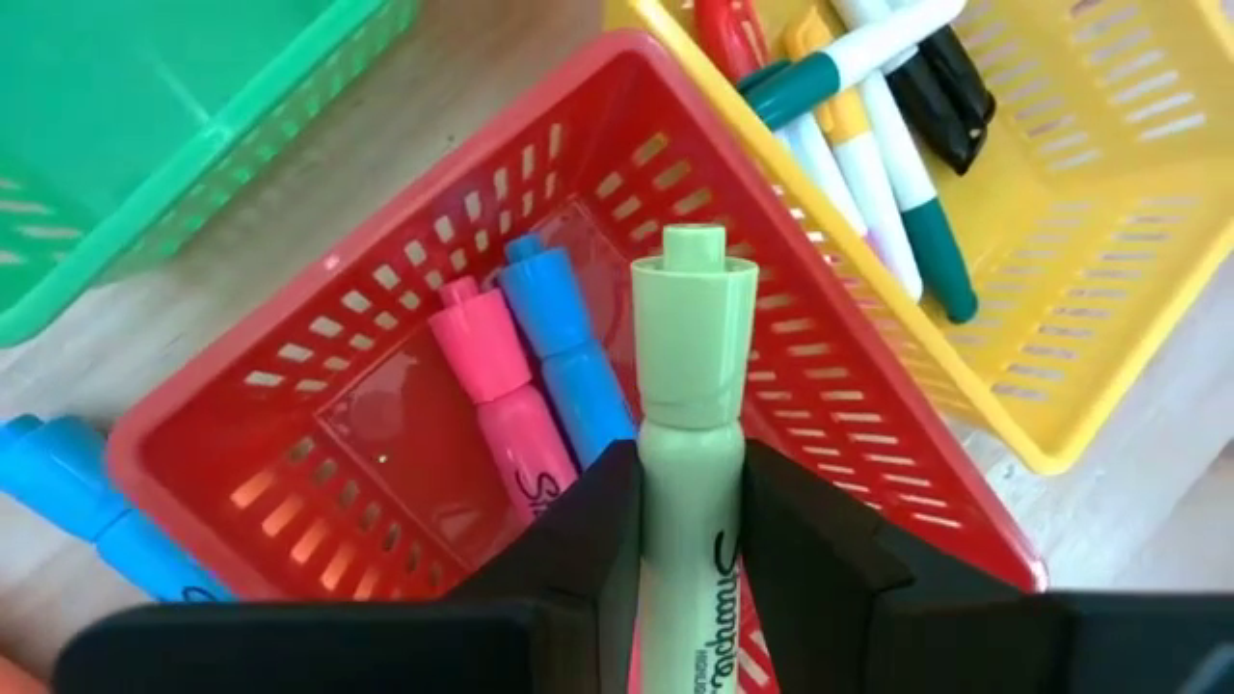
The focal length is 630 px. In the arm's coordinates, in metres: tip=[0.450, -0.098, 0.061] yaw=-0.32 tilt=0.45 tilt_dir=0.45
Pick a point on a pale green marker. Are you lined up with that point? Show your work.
Pale green marker: at (689, 444)
Spot straight below the gripper: (605, 425)
Gap right in the picture ≈ -0.009 m, after correcting for the viewing angle (in raw pixels, the point is right of the landing spot)
Gap up in the picture ≈ 0.008 m, after correcting for the viewing angle (in raw pixels, the point is below the landing spot)
Picture right, in the arm's axes = (cos(yaw), sin(yaw)) = (cos(-0.32), sin(-0.32)) = (0.949, -0.315)
Picture up, in the arm's axes = (-sin(yaw), cos(yaw)) = (0.315, 0.949)
Move = gap right · picture right + gap up · picture up = -0.009 · (0.949, -0.315) + 0.008 · (0.315, 0.949) = (-0.006, 0.010) m
Target = tip + move = (0.450, -0.098) + (-0.006, 0.010) = (0.444, -0.088) m
Length of the move = √((-0.006)² + 0.010²) = 0.012 m
Lined up (within 0.02 m)? 0.012 < 0.02, so yes
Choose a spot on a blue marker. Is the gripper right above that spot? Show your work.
Blue marker: at (562, 357)
Spot straight below the gripper: (605, 425)
Gap right in the picture ≈ -0.010 m
Gap up in the picture ≈ 0.017 m
Picture right, in the arm's axes = (cos(yaw), sin(yaw)) = (cos(-0.32), sin(-0.32)) = (0.949, -0.315)
Picture up, in the arm's axes = (-sin(yaw), cos(yaw)) = (0.315, 0.949)
Move = gap right · picture right + gap up · picture up = -0.010 · (0.949, -0.315) + 0.017 · (0.315, 0.949) = (-0.004, 0.019) m
Target = tip + move = (0.450, -0.098) + (-0.004, 0.019) = (0.446, -0.079) m
Length of the move = √((-0.004)² + 0.019²) = 0.019 m
Lined up (within 0.02 m)? 0.019 < 0.02, so yes
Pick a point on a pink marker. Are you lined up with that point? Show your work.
Pink marker: at (486, 376)
Spot straight below the gripper: (605, 425)
Gap right in the picture ≈ -0.027 m
Gap up in the picture ≈ 0.012 m
Picture right, in the arm's axes = (cos(yaw), sin(yaw)) = (cos(-0.32), sin(-0.32)) = (0.949, -0.315)
Picture up, in the arm's axes = (-sin(yaw), cos(yaw)) = (0.315, 0.949)
Move = gap right · picture right + gap up · picture up = -0.027 · (0.949, -0.315) + 0.012 · (0.315, 0.949) = (-0.022, 0.020) m
Target = tip + move = (0.450, -0.098) + (-0.022, 0.020) = (0.428, -0.078) m
Length of the move = √((-0.022)² + 0.020²) = 0.030 m
Lined up (within 0.02 m)? 0.030 ≥ 0.02, so no
